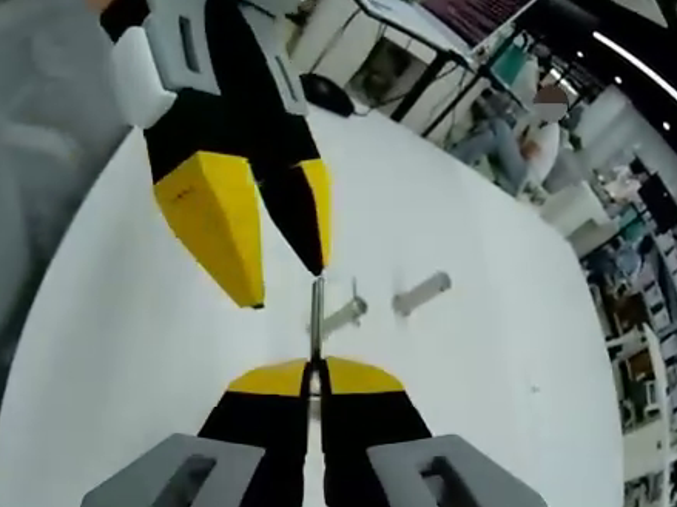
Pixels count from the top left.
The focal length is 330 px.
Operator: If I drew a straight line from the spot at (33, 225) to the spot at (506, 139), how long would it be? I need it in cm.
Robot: 237.2 cm.
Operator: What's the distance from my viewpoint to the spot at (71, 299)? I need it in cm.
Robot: 16.9 cm.
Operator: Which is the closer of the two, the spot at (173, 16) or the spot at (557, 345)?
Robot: The spot at (173, 16).
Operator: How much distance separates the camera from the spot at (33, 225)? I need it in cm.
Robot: 17.7 cm.
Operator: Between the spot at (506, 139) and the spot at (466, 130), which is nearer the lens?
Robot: The spot at (506, 139).
